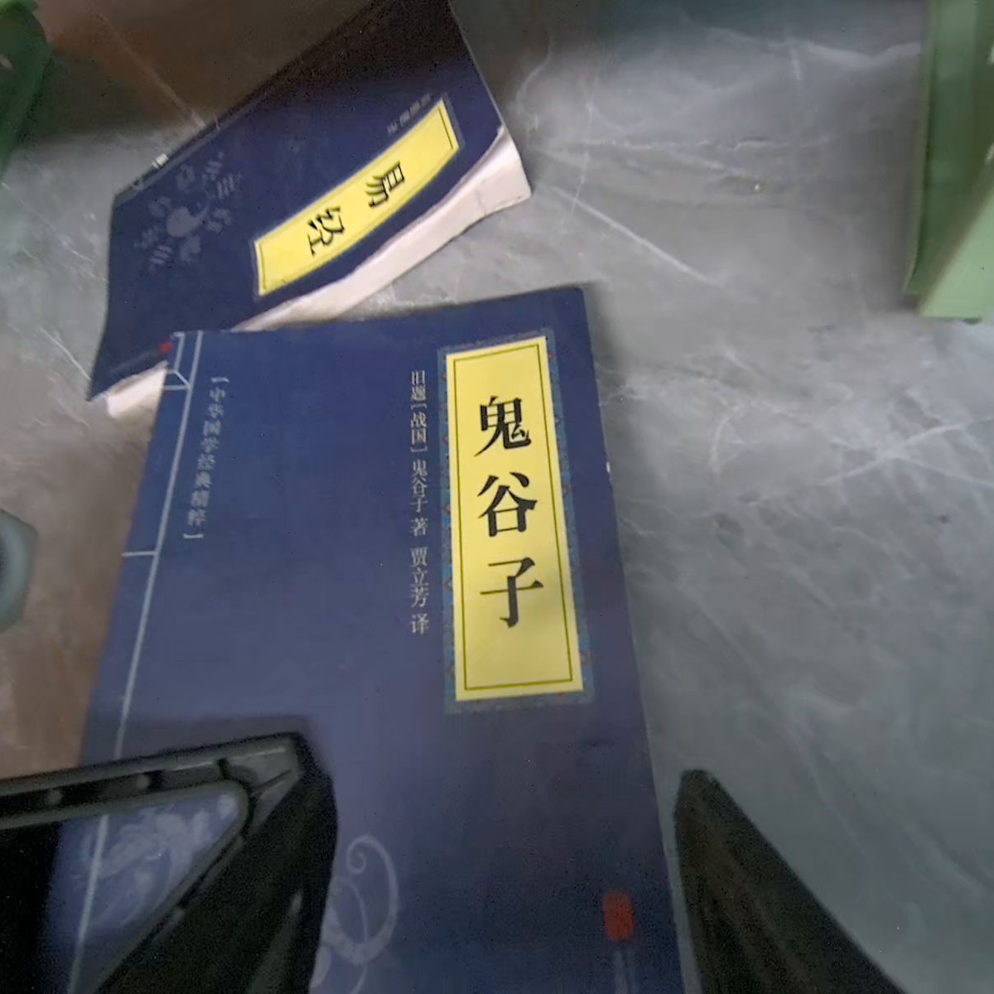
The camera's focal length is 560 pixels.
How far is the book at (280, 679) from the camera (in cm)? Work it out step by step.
Real size ≈ 13.6 cm
Edges: (92, 702), (630, 638)
Size in pixels = √((630 - 92)² + (702 - 638)²) = 542 px
Depth = focal length · real size / size in pixels = 560 · 13.6 / 542 = 14.1 cm
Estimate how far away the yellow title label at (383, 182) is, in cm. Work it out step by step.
Real size ≈ 9.2 cm
Edges: (258, 278), (454, 129)
Size in pixels = √((454 - 258)² + (278 - 129)²) = 246 px
Depth = focal length · real size / size in pixels = 560 · 9.2 / 246 = 20.9 cm
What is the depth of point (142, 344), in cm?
22.5
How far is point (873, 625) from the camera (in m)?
0.129
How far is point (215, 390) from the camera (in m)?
0.179
